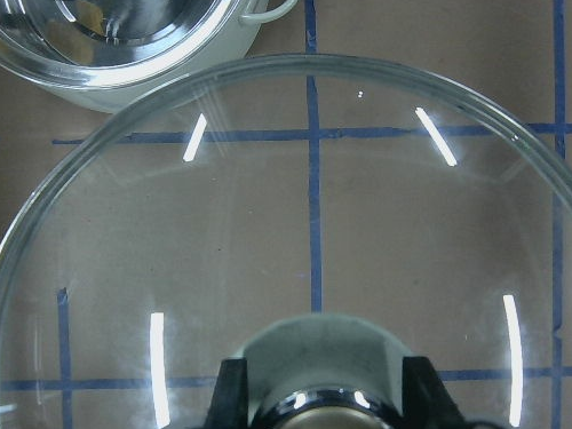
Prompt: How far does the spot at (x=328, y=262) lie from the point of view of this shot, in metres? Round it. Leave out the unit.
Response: 0.51

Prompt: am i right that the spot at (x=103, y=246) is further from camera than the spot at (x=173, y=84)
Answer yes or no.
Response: yes

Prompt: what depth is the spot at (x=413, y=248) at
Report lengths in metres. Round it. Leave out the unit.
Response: 0.51

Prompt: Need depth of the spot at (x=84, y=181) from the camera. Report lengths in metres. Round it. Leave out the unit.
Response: 0.20

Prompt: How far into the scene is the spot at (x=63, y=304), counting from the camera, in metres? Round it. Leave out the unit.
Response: 0.50

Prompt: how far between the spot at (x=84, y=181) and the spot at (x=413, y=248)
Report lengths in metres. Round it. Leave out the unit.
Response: 0.37

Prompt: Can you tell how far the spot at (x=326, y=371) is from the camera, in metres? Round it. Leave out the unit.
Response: 0.15

